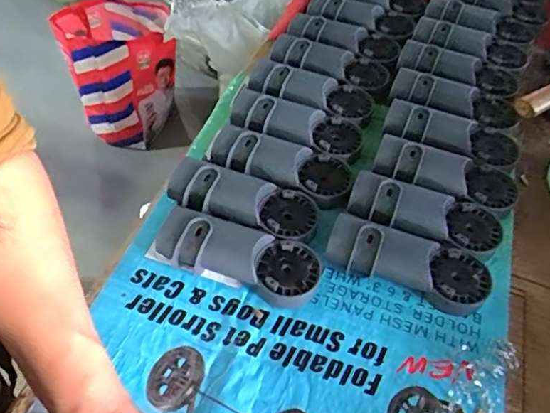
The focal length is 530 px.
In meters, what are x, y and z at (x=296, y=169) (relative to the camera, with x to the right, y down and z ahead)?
(0.024, -0.042, 0.600)

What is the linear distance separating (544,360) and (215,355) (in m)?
0.309

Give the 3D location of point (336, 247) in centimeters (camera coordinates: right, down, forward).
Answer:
(6.3, 4.2, 54.2)

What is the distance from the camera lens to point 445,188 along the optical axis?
1.925 ft

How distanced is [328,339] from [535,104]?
42.0 centimetres

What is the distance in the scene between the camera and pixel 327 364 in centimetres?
48.4

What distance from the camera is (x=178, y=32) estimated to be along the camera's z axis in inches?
50.60

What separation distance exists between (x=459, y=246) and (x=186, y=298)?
285 mm

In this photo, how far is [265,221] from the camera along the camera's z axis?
55.5 cm

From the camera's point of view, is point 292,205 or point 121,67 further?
point 121,67

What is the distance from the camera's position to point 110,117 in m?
1.587

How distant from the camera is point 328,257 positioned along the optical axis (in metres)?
0.545

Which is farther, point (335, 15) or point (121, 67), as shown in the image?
point (121, 67)

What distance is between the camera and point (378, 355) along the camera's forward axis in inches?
19.37

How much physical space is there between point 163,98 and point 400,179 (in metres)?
1.191

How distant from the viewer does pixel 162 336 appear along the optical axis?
490 mm

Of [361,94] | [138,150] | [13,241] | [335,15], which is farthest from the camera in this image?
[138,150]

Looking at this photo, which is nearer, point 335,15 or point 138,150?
point 335,15

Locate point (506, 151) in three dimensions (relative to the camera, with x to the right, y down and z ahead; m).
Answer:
(0.285, -0.067, 0.652)

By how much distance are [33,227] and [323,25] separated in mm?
583

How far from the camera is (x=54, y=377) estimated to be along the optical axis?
0.271 metres

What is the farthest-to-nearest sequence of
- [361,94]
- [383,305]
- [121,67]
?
1. [121,67]
2. [361,94]
3. [383,305]

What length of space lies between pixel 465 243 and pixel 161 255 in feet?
1.037
